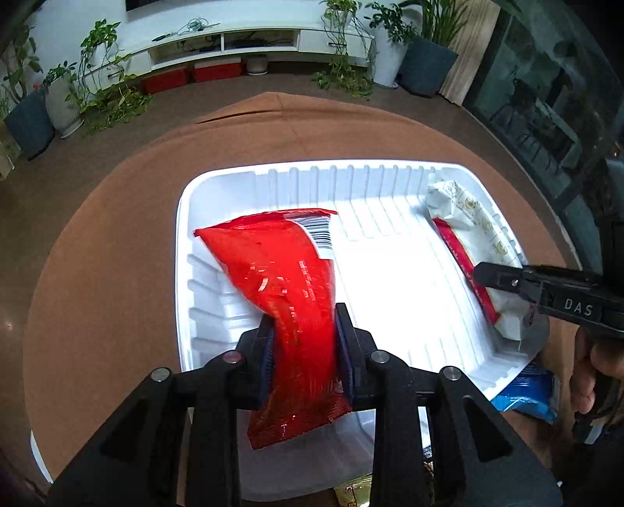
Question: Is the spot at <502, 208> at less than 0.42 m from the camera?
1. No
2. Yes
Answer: 2. Yes

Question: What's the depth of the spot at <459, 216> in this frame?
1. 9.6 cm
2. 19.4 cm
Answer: 2. 19.4 cm

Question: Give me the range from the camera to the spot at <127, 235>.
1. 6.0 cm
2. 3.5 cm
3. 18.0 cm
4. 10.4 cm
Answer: 3. 18.0 cm

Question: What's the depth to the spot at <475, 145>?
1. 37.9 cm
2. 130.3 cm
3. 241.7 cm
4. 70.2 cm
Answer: 2. 130.3 cm

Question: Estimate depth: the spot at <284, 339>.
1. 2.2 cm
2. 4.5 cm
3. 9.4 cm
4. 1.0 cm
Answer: 3. 9.4 cm

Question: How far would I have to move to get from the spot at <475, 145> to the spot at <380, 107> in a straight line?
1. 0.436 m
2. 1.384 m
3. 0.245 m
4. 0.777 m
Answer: 4. 0.777 m

